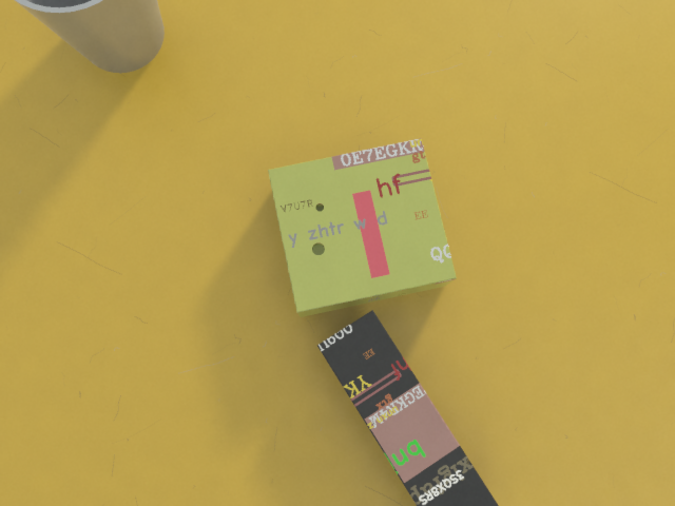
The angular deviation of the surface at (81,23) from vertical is 8 deg.
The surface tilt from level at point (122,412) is 0 deg.
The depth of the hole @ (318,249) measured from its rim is 0.5 cm.
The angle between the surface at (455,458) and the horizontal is 0 deg.
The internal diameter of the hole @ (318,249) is 0.7 cm.
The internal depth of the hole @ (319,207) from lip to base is 0.6 cm.
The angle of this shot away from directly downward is 10 deg.
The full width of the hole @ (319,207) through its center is 0.5 cm.
